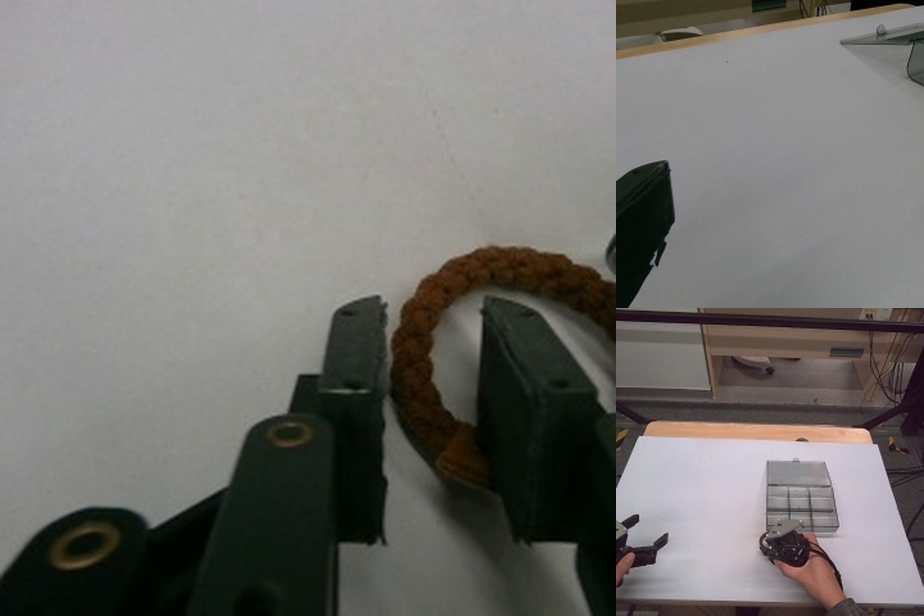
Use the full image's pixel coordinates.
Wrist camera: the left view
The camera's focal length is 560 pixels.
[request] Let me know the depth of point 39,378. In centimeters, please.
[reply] 12.2 centimeters.
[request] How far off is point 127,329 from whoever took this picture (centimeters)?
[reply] 12.4 centimeters.
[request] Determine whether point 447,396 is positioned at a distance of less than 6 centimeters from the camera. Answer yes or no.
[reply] No.
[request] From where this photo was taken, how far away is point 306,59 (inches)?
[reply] 6.0 inches.
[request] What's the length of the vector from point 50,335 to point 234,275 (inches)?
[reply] 1.6 inches.
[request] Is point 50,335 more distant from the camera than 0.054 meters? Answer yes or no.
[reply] Yes.
